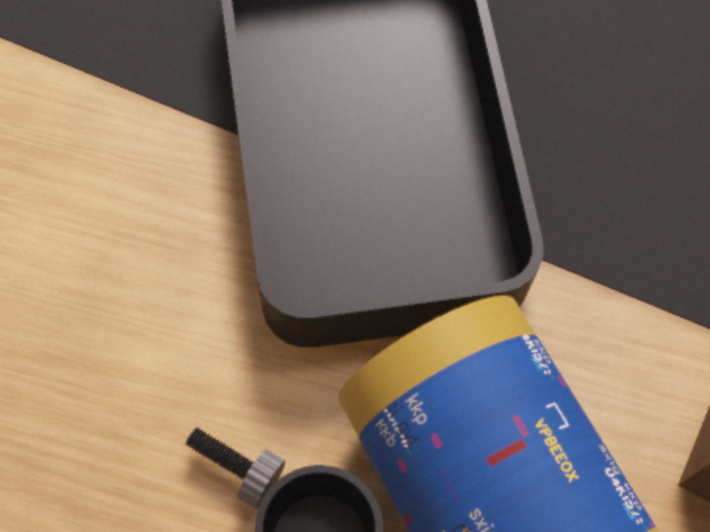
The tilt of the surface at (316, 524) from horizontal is 0 degrees.
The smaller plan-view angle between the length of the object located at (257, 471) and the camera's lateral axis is 31 degrees.
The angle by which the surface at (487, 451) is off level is 13 degrees.
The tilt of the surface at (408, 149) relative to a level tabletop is 0 degrees.
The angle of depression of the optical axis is 68 degrees.
